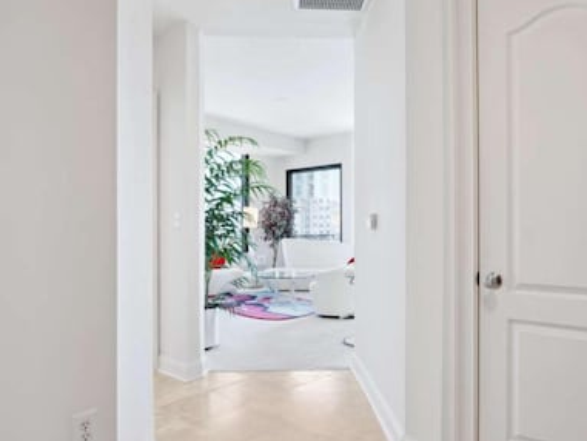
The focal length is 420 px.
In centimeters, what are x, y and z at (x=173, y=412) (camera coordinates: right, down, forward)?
(-72, 117, 266)

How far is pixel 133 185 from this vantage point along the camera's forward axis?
1797 millimetres

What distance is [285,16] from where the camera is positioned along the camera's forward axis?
10.0 ft

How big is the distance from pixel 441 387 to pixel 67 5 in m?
2.05

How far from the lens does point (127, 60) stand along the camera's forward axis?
173cm

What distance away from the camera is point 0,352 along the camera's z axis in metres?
1.38

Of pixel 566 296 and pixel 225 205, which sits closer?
pixel 566 296

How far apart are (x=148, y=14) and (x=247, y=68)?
2.75m

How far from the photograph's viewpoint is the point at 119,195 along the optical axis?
1638 millimetres

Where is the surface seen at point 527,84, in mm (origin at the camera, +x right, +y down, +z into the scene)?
(924, -537, 1571)

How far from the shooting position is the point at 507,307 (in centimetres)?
163

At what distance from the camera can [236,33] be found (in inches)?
132

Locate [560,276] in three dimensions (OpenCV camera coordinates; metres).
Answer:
(1.01, 0.21, 1.51)

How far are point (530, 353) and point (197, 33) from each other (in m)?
3.06

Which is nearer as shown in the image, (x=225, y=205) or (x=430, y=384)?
(x=430, y=384)

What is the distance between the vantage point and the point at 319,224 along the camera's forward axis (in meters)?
8.46

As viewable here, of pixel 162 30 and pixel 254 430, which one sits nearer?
pixel 254 430

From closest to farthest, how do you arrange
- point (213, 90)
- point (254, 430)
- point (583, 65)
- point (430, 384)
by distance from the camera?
1. point (583, 65)
2. point (430, 384)
3. point (254, 430)
4. point (213, 90)

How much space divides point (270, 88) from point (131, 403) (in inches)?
169

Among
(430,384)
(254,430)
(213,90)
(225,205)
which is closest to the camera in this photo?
(430,384)

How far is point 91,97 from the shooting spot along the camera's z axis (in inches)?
61.3

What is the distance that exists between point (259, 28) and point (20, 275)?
2545mm

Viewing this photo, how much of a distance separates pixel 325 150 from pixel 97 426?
7033mm
